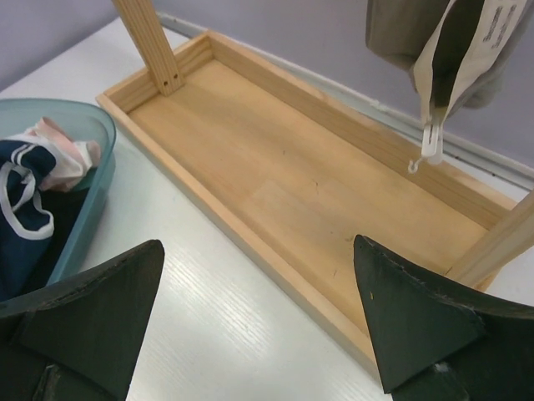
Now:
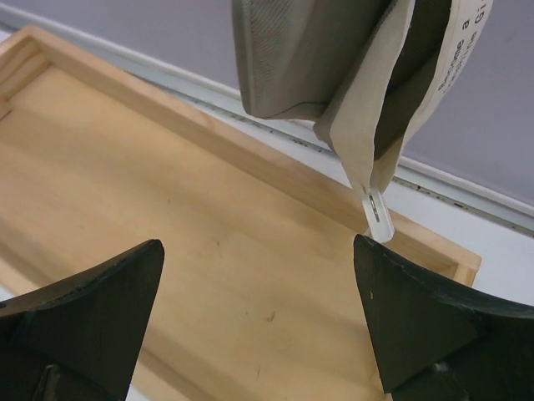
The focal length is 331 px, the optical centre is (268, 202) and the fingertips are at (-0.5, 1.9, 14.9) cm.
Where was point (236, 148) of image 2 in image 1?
[342, 116]
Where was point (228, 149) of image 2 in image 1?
[334, 119]
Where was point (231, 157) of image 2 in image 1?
[335, 126]
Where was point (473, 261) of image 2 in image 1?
out of view
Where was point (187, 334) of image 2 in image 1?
[285, 238]
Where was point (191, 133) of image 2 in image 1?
[307, 106]
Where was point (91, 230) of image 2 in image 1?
[227, 162]
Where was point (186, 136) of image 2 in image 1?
[303, 110]
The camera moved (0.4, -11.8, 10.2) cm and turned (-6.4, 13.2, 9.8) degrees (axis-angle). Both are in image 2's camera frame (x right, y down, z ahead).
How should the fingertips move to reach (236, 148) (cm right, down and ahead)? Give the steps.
Match in image 1: (342, 116)
Lens distortion: small
Corrected for the turn = (342, 116) rotated by (6.4, -13.2, -9.8) degrees = (247, 72)
Parallax in y = 72 - 148 = -76 px
Pixels from centre = 72 - 202 = -130 px
Depth = (focal length * move down - pixels from centre * move ahead) / parallax = (331 * (-11.8) - (-130) * 10.2) / (-76) = (-3905.8 - (-1326)) / (-76) = -2579.8 / (-76) = 33.9 cm
Right of the camera = (x - centre x) * depth / focal length = (236 - 268) * 33.9 / 331 = -3.3 cm
Down from the camera = (y - centre y) * depth / focal length = (148 - 202) * 33.9 / 331 = -5.5 cm
Offset = (right, down, depth) - fingertips = (-3.3, -5.5, 33.9) - (-0.5, 1.9, 14.9) = (-2.8, -7.4, 19.0) cm
Would the fingertips close on that exact spot? no
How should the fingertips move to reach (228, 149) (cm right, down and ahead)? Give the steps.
Match in image 1: (334, 119)
Lens distortion: small
Corrected for the turn = (334, 119) rotated by (6.4, -13.2, -9.8) degrees = (240, 76)
Parallax in y = 76 - 149 = -73 px
Pixels from centre = 76 - 202 = -126 px
Depth = (focal length * move down - pixels from centre * move ahead) / parallax = (331 * (-11.8) - (-126) * 10.2) / (-73) = (-3905.8 - (-1285.2)) / (-73) = -2620.6 / (-73) = 35.9 cm
Right of the camera = (x - centre x) * depth / focal length = (228 - 268) * 35.9 / 331 = -4.3 cm
Down from the camera = (y - centre y) * depth / focal length = (149 - 202) * 35.9 / 331 = -5.7 cm
Offset = (right, down, depth) - fingertips = (-4.3, -5.7, 35.9) - (-0.5, 1.9, 14.9) = (-3.8, -7.6, 21.0) cm
Would the fingertips close on that exact spot? no
